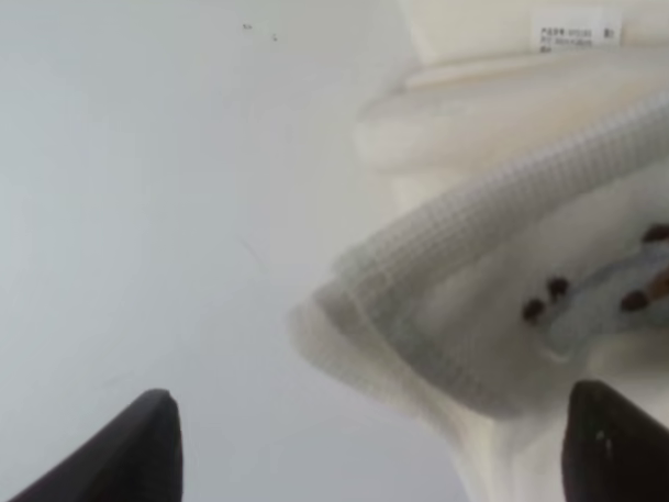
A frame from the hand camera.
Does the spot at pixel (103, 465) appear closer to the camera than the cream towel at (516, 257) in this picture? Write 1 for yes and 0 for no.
1
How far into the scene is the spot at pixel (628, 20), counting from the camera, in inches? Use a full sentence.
The estimated depth of the spot at pixel (628, 20) from the camera is 8.4 in.
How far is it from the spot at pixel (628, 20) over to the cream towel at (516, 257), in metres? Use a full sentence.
As the crow flies, the spot at pixel (628, 20) to the cream towel at (516, 257) is 0.084 m.
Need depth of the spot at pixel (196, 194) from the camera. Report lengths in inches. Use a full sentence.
The estimated depth of the spot at pixel (196, 194) from the camera is 9.0 in.
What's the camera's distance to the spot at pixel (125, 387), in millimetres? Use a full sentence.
The spot at pixel (125, 387) has a depth from the camera of 249 mm.
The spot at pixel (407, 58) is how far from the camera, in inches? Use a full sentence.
Seen from the camera, the spot at pixel (407, 58) lies at a depth of 8.5 in.
